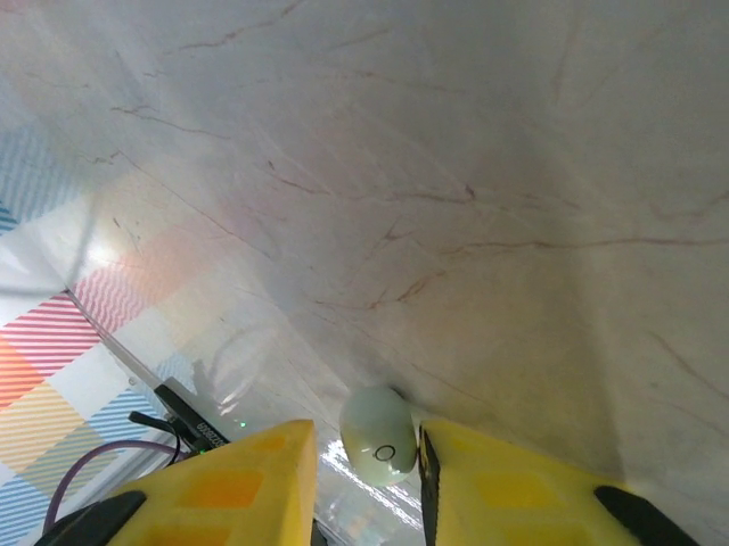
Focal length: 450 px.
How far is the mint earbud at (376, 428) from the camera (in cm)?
9.0
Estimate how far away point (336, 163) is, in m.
0.063
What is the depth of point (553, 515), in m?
0.057
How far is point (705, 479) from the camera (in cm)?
5.3
